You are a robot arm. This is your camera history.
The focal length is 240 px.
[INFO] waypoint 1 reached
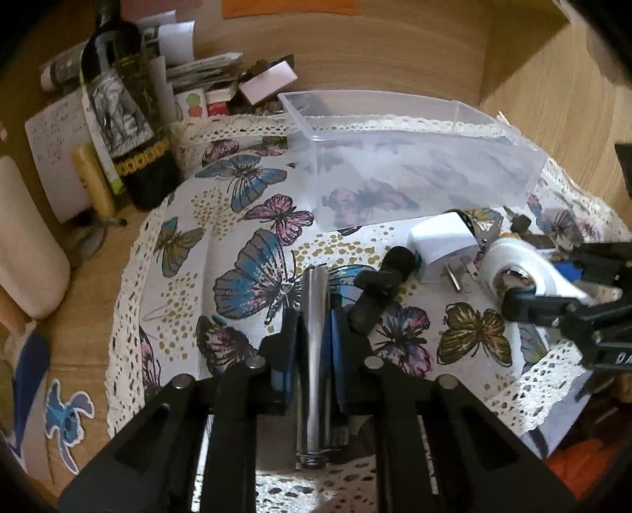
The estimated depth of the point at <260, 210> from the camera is 19 cm.
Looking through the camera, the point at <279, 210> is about 19 cm away.
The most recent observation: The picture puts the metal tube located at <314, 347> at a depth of 10 cm.
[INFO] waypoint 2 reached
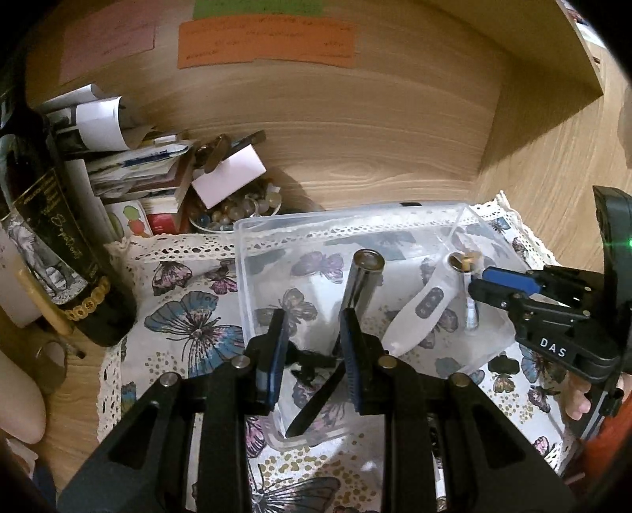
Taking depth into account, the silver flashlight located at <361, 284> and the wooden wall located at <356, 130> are 26 cm apart.
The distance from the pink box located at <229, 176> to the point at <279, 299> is 13 cm.
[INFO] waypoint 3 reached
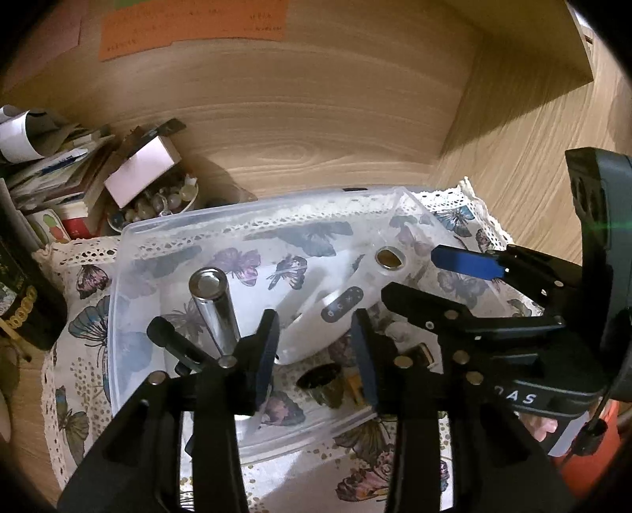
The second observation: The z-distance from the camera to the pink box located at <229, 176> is 22 cm.
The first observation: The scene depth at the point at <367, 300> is 12 cm.
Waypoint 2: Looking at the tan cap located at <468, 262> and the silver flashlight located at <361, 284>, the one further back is the tan cap.
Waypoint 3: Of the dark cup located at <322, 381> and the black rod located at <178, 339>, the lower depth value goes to the black rod.
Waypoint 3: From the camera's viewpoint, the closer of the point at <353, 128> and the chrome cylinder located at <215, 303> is the chrome cylinder located at <215, 303>.
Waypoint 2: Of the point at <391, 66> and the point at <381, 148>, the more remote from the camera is the point at <381, 148>.
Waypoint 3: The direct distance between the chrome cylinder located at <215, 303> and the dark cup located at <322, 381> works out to 12 cm.
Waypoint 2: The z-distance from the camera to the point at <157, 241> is 19 cm.
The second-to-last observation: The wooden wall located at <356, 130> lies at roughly 30 cm from the camera.
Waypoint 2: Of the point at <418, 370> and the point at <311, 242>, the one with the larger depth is the point at <311, 242>.
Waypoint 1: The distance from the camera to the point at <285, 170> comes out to 23 cm.
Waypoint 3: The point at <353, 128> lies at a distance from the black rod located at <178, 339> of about 32 cm.
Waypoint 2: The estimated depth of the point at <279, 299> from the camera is 22 cm.
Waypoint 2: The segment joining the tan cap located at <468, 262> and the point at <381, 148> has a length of 21 cm.
